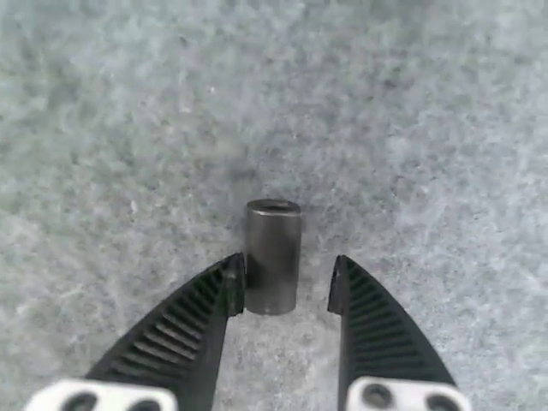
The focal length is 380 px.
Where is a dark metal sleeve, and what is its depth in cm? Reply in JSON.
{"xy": [272, 229], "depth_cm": 11.4}
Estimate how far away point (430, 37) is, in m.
0.124
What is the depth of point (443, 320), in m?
0.153
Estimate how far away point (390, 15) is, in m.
0.121
